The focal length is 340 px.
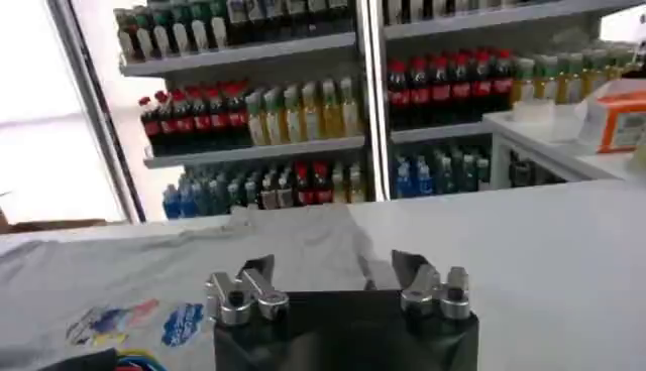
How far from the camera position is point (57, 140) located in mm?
2059

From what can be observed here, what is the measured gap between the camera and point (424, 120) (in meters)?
1.23

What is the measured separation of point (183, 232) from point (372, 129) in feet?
2.51

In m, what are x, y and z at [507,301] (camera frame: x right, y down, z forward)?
(0.161, 0.098, 0.295)

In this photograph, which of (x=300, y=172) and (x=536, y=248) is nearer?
(x=536, y=248)

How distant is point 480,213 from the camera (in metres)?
0.45

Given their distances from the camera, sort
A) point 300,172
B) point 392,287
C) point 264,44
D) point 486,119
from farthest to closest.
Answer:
point 300,172 → point 264,44 → point 486,119 → point 392,287

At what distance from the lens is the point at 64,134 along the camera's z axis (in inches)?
80.32

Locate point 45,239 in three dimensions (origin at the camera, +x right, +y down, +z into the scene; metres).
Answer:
(-0.475, 0.080, 0.558)

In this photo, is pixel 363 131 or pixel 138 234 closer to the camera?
pixel 138 234

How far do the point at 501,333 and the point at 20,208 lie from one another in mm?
3009

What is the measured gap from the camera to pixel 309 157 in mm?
1453

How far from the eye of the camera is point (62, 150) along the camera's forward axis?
208.3cm

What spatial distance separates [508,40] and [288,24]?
912 millimetres

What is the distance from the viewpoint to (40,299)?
39.2 cm

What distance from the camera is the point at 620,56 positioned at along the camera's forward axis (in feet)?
3.61

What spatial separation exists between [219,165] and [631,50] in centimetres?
160.0

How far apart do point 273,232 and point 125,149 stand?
1.94 m

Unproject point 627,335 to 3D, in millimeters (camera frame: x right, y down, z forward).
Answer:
(226, 108, 250)

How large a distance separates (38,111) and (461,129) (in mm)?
2382

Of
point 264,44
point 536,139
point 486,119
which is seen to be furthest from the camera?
point 264,44

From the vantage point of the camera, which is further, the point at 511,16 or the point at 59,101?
the point at 59,101

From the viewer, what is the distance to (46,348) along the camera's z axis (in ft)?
1.03
